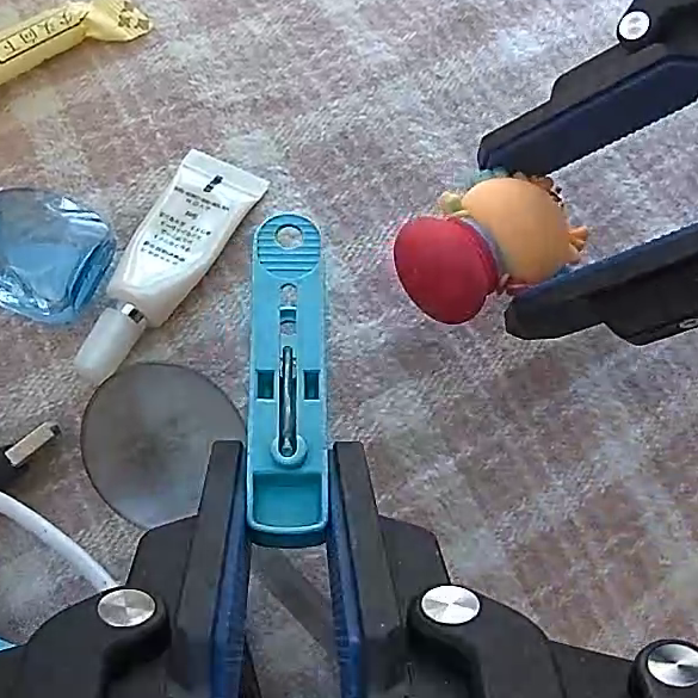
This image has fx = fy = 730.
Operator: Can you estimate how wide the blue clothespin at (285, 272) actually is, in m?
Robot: 0.012
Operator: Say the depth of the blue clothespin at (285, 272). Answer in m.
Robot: 0.123
